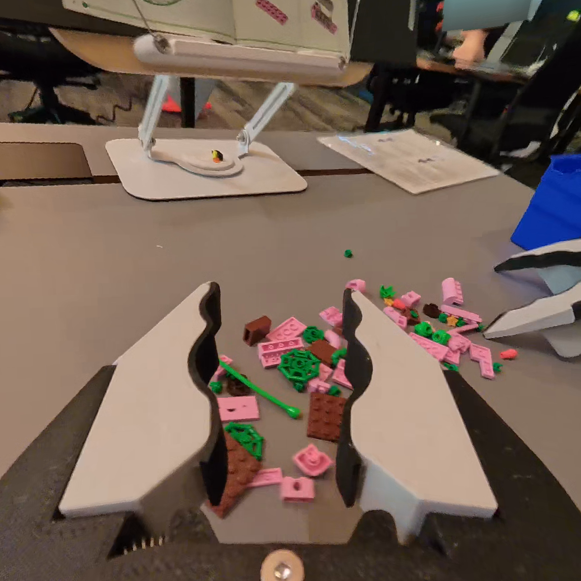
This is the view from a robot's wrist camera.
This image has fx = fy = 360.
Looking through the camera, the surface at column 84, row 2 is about 27.7 cm away.
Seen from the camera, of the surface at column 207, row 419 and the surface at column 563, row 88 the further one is the surface at column 563, row 88.
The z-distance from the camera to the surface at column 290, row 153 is 58.6 cm.
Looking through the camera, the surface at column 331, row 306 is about 31.3 cm away.
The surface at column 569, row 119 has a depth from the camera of 356.9 cm.
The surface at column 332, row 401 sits 23.2 cm from the camera.
